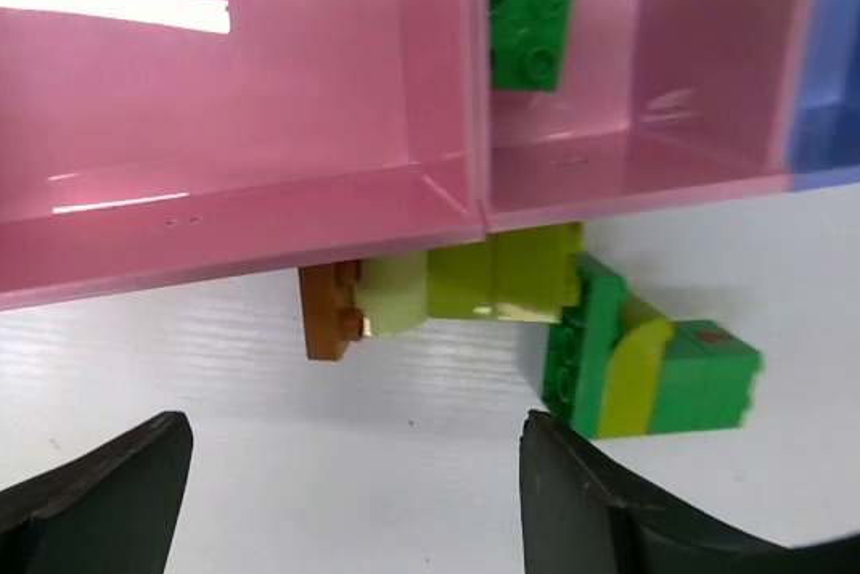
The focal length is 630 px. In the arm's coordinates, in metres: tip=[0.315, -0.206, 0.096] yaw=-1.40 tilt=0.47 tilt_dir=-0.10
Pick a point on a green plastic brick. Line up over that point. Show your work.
Green plastic brick: at (531, 24)
Where the gripper would land: (309, 306)
Offset right in the image ≈ 0.062 m
Offset up in the image ≈ 0.090 m
Image right, in the arm's axes = (cos(yaw), sin(yaw)) = (cos(-1.40), sin(-1.40)) = (0.170, -0.985)
Image up, in the arm's axes = (-sin(yaw), cos(yaw)) = (0.985, 0.170)
Move = offset right × image right + offset up × image up = 0.062 × (0.170, -0.985) + 0.090 × (0.985, 0.170) = (0.099, -0.046) m
Target = tip + move = (0.315, -0.206) + (0.099, -0.046) = (0.414, -0.252) m
Distance to move = √(0.099² + (-0.046)²) = 0.109 m
Already lined up (within 0.02 m)? 0.109 ≥ 0.02, so no
